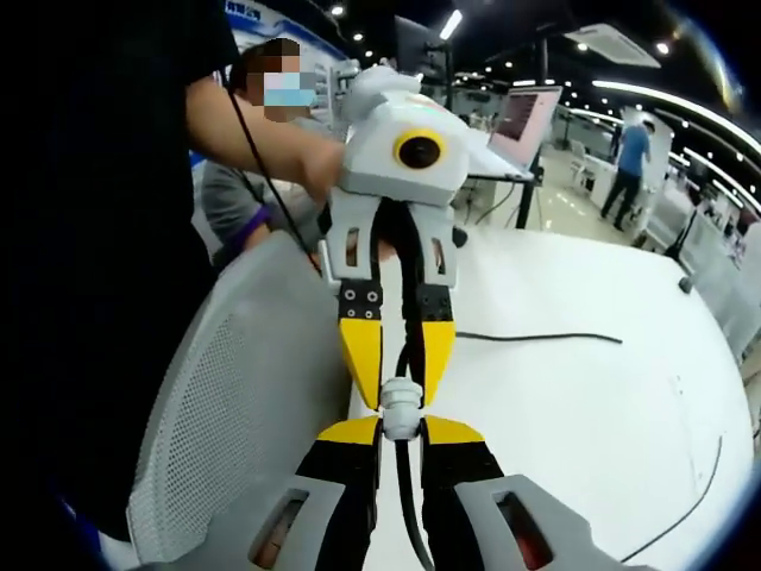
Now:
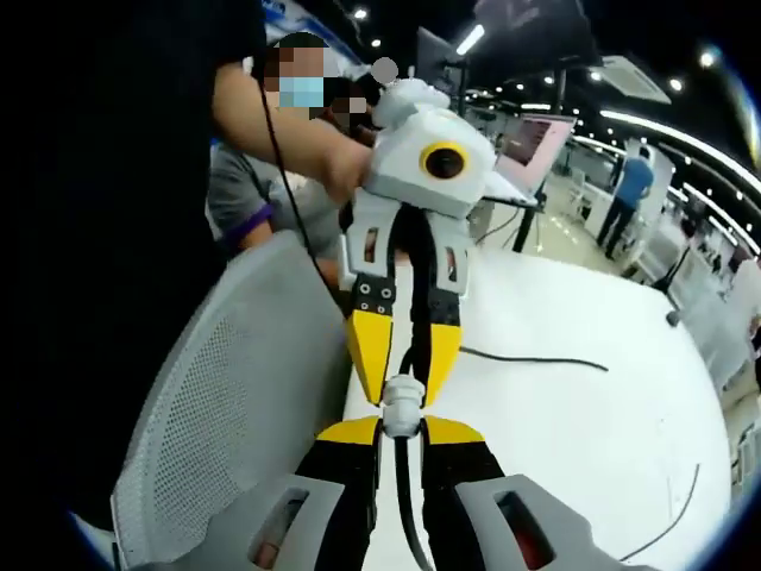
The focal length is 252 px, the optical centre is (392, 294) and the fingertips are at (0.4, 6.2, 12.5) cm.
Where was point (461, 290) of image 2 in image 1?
[451, 283]
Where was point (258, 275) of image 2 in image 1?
[252, 279]
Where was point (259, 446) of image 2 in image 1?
[267, 442]
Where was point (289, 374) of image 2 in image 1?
[293, 369]
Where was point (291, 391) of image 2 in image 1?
[297, 386]
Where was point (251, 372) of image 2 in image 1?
[255, 372]
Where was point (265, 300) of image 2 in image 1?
[263, 301]
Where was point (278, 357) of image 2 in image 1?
[281, 354]
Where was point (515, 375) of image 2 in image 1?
[522, 354]
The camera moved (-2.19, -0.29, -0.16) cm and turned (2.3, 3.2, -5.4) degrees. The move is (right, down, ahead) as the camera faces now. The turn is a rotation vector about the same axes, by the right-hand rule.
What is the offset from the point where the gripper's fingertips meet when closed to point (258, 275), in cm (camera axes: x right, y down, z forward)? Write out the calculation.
Match in image 1: (252, 279)
Lens distortion: too large to triangulate
Depth ≈ 23.7 cm
Right of the camera ≈ -14.0 cm
Down from the camera ≈ -2.0 cm
Offset = (right, down, depth) - fingertips = (-14.0, -2.0, 23.7) - (0.4, 6.2, 12.5) = (-14.4, -8.2, 11.2) cm
Is that point where the fingertips would close? no
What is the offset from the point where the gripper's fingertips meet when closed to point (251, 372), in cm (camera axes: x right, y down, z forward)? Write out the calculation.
Match in image 1: (255, 372)
Lens distortion: too large to triangulate
Depth ≈ 21.2 cm
Right of the camera ≈ -13.9 cm
Down from the camera ≈ 7.7 cm
Offset = (right, down, depth) - fingertips = (-13.9, 7.7, 21.2) - (0.4, 6.2, 12.5) = (-14.3, 1.5, 8.7) cm
Is that point where the fingertips would close? no
